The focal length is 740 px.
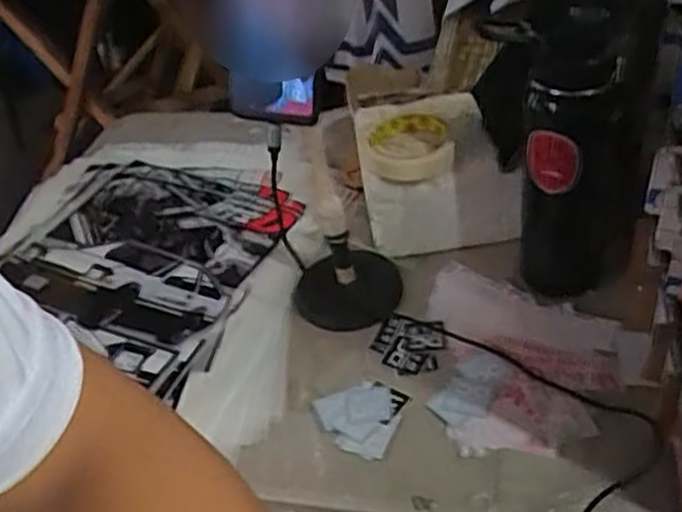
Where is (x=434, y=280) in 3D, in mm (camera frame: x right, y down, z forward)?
(99, 26, 779)

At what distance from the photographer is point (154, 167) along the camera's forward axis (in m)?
1.00

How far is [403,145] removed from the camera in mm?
761

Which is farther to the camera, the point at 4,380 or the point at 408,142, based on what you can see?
the point at 408,142

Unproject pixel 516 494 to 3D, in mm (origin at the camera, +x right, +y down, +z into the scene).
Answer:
(138, 187, 574)

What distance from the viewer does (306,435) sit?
65.1 centimetres

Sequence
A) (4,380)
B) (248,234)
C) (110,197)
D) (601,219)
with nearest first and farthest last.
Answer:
(4,380) < (601,219) < (248,234) < (110,197)

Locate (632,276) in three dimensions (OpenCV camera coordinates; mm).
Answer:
(286, 20, 711)

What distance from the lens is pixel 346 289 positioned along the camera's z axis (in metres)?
0.77

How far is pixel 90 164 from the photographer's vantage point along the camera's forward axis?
103.9 centimetres

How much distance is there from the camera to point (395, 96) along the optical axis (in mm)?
937

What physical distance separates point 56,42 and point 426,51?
113.0 cm

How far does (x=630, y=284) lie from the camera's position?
0.71 meters

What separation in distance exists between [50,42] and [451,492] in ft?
6.49

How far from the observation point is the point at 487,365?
0.68 metres

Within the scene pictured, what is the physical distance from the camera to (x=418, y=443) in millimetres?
627

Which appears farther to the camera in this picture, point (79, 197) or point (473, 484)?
point (79, 197)

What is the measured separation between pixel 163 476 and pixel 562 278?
2.016 feet

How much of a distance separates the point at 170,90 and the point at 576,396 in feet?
7.99

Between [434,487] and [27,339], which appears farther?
[434,487]

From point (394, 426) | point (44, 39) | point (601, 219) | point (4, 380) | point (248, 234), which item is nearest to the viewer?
point (4, 380)

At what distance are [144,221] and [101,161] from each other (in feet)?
0.54

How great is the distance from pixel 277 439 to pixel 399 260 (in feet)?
0.83
